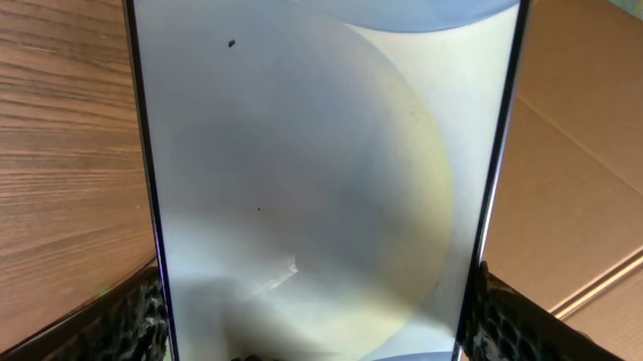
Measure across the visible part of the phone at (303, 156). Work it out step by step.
Physical size ≈ 7.3 cm
Opposite edges: (145, 156), (499, 156)
Apparent size = 499 − 145 = 354 px
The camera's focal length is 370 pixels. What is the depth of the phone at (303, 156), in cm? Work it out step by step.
Distance = focal length × physical size ÷ apparent size = 370 × 7.3 ÷ 354 = 7.6 cm
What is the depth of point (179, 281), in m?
0.086
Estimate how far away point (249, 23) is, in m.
0.068
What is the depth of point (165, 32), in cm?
6.8
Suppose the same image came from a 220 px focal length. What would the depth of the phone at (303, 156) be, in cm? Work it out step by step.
Distance = focal length × physical size ÷ apparent size = 220 × 7.3 ÷ 354 = 4.5 cm
